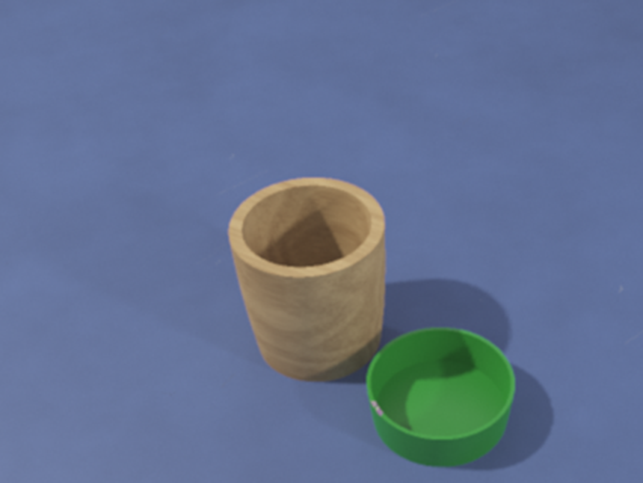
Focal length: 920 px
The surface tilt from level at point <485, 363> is 84 deg.
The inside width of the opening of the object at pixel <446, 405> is 4.9 centimetres.
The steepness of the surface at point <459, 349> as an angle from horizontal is 85 deg.
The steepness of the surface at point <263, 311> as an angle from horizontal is 87 deg.
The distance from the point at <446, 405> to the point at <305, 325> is 5.9 centimetres.
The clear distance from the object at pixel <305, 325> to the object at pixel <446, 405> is 0.9 centimetres.
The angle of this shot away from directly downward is 50 deg.
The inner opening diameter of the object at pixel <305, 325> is 4.5 centimetres.
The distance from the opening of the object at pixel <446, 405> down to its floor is 1.5 centimetres.
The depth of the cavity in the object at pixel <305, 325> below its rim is 5.3 centimetres.
